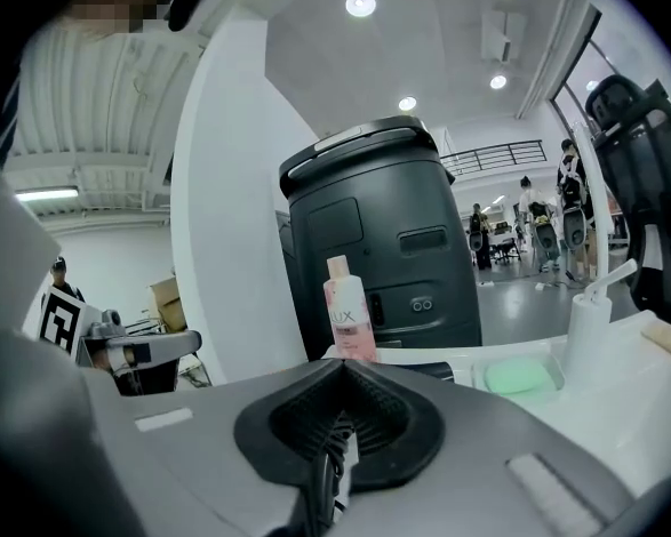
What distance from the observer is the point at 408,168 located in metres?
0.40

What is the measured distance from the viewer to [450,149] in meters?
4.00

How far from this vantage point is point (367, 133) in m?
0.36

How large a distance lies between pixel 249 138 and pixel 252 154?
0.195 feet

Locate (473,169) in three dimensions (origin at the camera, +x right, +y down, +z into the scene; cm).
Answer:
(412.1, -301.8, 390.4)

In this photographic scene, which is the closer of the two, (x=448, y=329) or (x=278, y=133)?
(x=448, y=329)

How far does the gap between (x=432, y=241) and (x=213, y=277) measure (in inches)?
19.96

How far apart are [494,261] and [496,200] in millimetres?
2076

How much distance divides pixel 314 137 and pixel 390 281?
3379 mm

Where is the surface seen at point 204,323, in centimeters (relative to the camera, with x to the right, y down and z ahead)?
(-26.5, 11.0, 29.3)

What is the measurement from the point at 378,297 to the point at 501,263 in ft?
15.97

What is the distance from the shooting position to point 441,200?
385mm

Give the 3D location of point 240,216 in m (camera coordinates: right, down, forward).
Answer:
(-0.234, -0.128, 0.391)

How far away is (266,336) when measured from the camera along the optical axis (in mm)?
402

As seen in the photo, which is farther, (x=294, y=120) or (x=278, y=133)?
(x=294, y=120)

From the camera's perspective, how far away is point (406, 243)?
16.07 inches

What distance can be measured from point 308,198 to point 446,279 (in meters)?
0.46

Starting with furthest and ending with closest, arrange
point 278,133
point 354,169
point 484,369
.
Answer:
point 278,133 > point 354,169 > point 484,369

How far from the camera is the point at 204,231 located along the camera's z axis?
0.31 meters

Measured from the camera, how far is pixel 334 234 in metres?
0.48

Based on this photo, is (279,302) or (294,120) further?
(294,120)

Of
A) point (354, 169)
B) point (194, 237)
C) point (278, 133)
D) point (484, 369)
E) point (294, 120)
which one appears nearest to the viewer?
point (484, 369)

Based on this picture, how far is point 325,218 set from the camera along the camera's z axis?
49.0 centimetres
